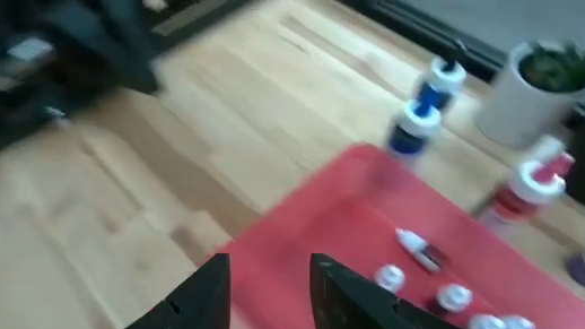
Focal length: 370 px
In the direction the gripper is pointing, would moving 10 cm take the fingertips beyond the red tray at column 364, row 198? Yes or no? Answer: No
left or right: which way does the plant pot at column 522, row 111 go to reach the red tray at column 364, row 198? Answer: Left
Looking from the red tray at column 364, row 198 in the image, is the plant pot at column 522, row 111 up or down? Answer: Up
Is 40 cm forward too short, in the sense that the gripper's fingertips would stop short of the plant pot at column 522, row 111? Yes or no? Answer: No
